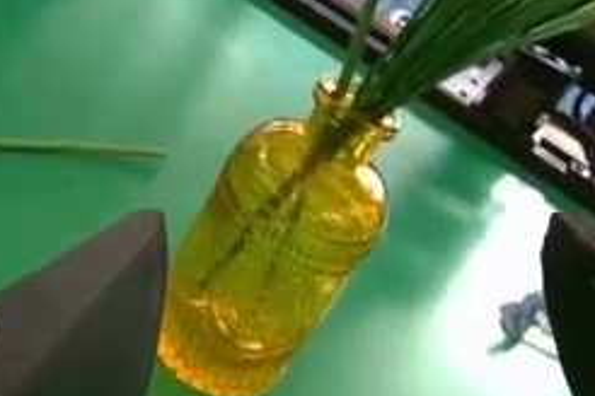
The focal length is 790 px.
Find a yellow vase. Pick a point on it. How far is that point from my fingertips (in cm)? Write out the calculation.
Where the fingertips would meet: pixel (334, 251), depth ≈ 11.0 cm
Yellow vase: pixel (284, 237), depth ≈ 28.3 cm
Forward = object depth − fingertip depth = 28.3 − 11.0 = 17.3 cm
Right of the fingertips ≈ -0.2 cm
Down from the fingertips ≈ 2.6 cm
Distance = √(forward² + right² + down²) = √(17.3² + (-0.2)² + 2.6²) = 17.5 cm
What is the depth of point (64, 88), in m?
0.474
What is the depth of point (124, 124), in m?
0.472
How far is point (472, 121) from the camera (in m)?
0.701
